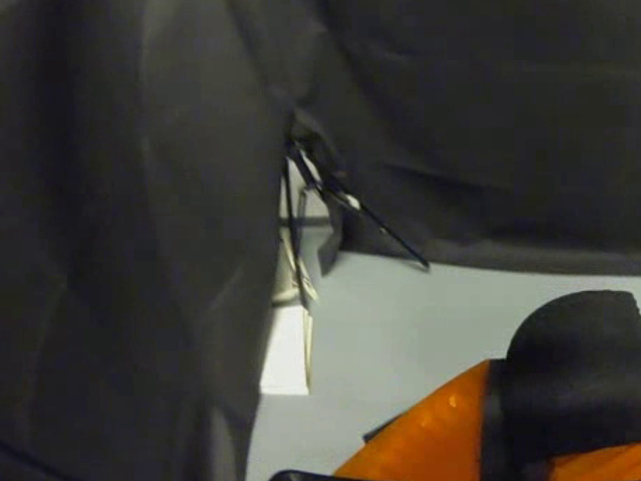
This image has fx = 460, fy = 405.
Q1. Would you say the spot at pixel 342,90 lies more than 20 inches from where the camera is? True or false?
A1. True

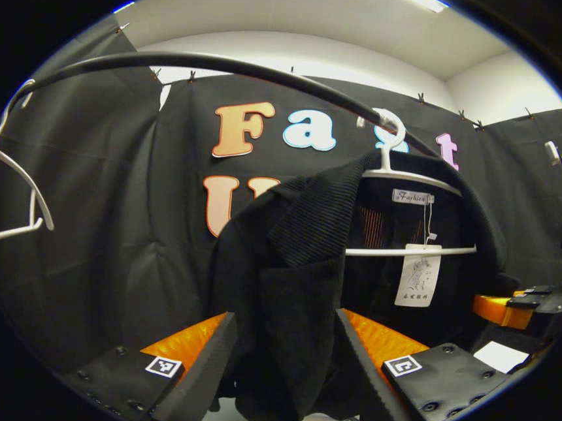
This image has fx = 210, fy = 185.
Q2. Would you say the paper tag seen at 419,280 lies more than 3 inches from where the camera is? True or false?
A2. True

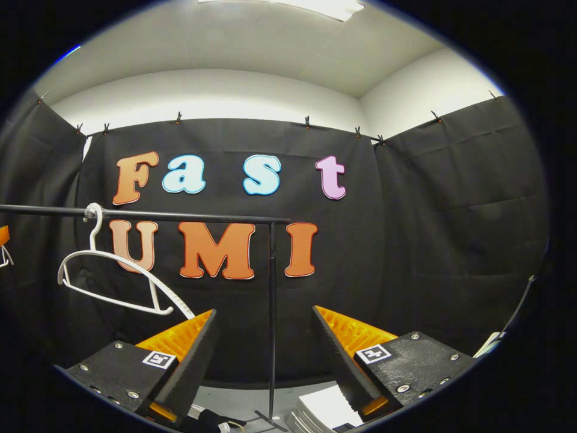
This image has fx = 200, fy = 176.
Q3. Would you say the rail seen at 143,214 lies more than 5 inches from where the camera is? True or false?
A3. True

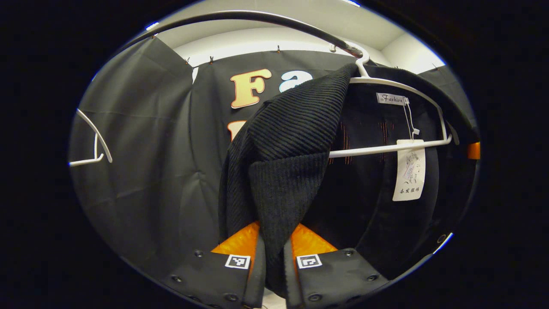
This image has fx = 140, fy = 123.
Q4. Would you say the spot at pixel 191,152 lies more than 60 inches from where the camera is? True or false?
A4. False

